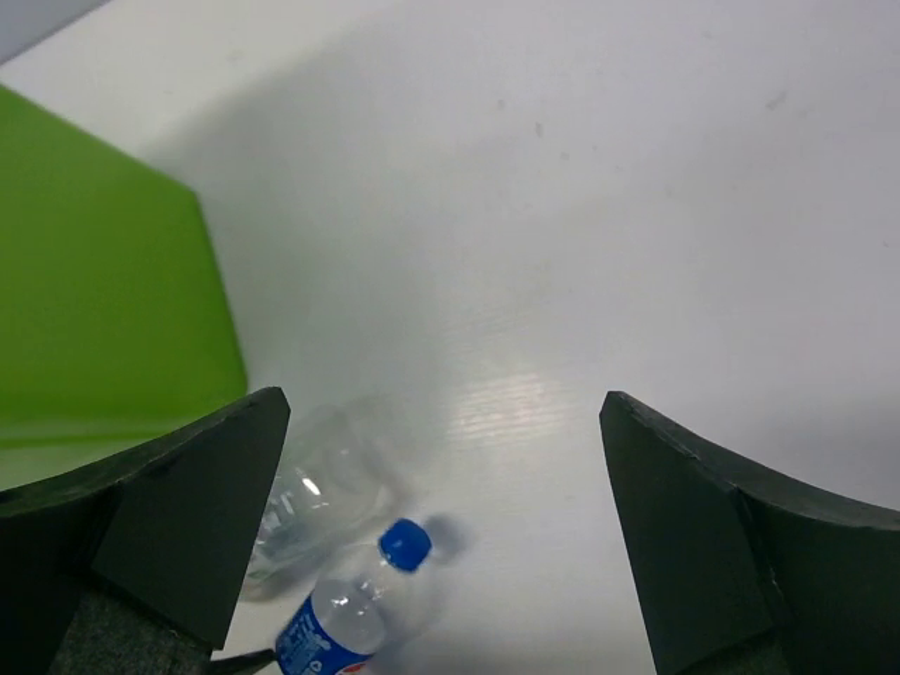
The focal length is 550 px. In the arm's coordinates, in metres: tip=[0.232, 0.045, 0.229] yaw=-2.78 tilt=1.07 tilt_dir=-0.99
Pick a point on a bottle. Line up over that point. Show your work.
Bottle: at (357, 605)
Where the gripper would land: (585, 414)
Error right in the picture ≈ -0.153 m
Error up in the picture ≈ -0.128 m
Picture right, in the arm's axes = (cos(yaw), sin(yaw)) = (cos(-2.78), sin(-2.78)) = (-0.935, -0.354)
Picture up, in the arm's axes = (-sin(yaw), cos(yaw)) = (0.354, -0.935)
Move = error right × picture right + error up × picture up = -0.153 × (-0.935, -0.354) + (-0.128) × (0.354, -0.935) = (0.098, 0.174) m
Goal = tip + move = (0.232, 0.045) + (0.098, 0.174) = (0.330, 0.219) m
Length of the move = √(0.098² + 0.174²) = 0.200 m
Lined up already (within 0.02 m)? 0.200 ≥ 0.02, so no
